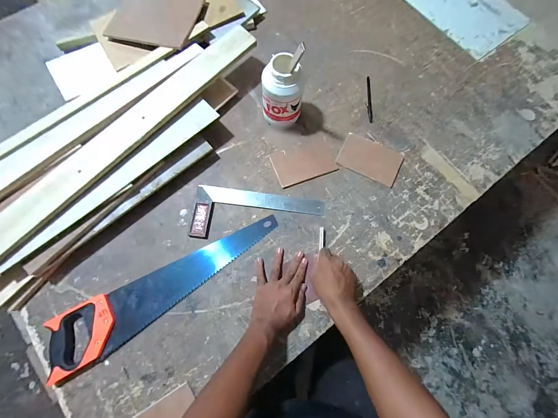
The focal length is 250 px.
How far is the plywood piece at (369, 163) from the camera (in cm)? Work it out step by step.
Edges: (342, 146), (398, 171)
Physical span across the view ≈ 15.7 cm
Span in pixels = sqrt((398 - 342)^2 + (171 - 146)^2) = 61 px
Depth = focal length * physical span / span in pixels = 250 * 15.7 / 61 = 64.3 cm
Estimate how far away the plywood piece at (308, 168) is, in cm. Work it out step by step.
Edges: (275, 174), (337, 152)
Physical span across the view ≈ 16.4 cm
Span in pixels = sqrt((337 - 275)^2 + (174 - 152)^2) = 66 px
Depth = focal length * physical span / span in pixels = 250 * 16.4 / 66 = 62.1 cm
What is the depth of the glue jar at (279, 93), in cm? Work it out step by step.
Edges: (281, 52), (281, 126)
Physical span across the view ≈ 17.6 cm
Span in pixels = 126 - 52 = 74 px
Depth = focal length * physical span / span in pixels = 250 * 17.6 / 74 = 59.5 cm
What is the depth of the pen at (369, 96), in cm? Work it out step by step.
Edges: (367, 75), (371, 123)
Physical span across the view ≈ 13.1 cm
Span in pixels = sqrt((371 - 367)^2 + (123 - 75)^2) = 48 px
Depth = focal length * physical span / span in pixels = 250 * 13.1 / 48 = 68.2 cm
